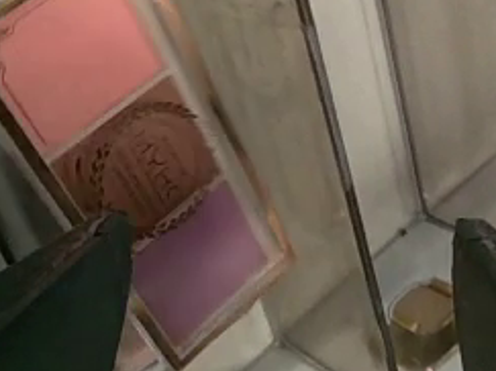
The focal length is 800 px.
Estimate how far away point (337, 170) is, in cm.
19.5
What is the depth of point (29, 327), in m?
0.10
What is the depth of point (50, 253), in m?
0.12
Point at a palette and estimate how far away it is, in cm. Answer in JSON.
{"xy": [68, 51], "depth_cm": 16.0}
